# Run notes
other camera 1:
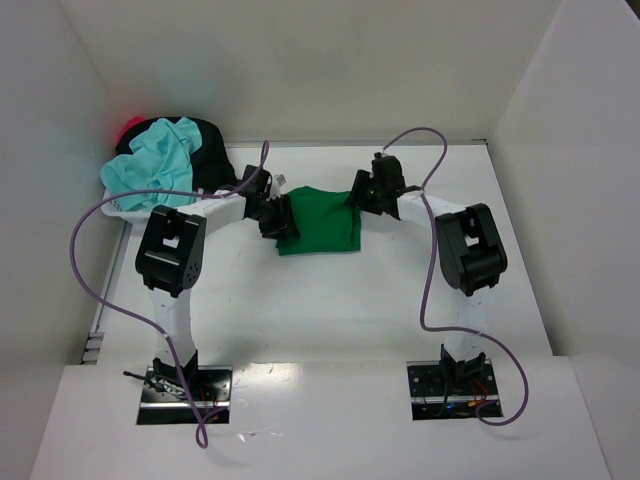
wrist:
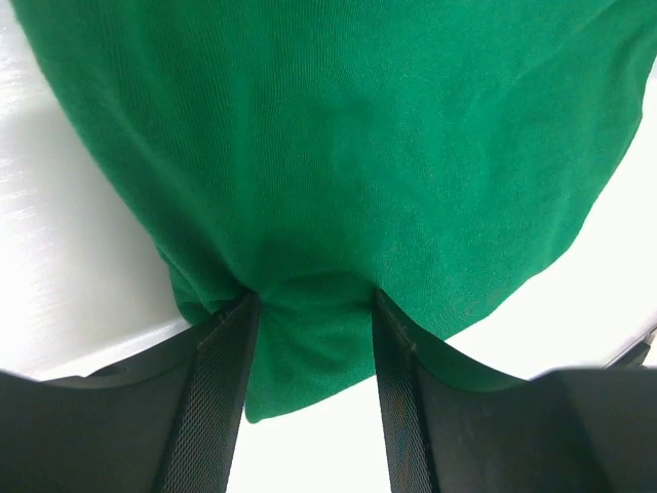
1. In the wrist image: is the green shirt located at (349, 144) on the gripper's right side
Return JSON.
{"answer": true}
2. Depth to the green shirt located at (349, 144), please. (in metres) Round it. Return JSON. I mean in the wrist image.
{"answer_m": 0.12}
